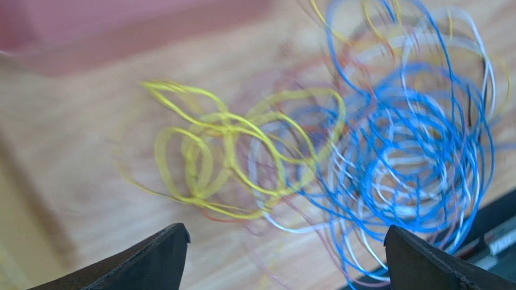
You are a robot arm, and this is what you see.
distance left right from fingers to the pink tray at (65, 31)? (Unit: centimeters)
left by 15.8 cm
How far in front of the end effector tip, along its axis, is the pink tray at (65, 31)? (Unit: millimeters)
163 mm
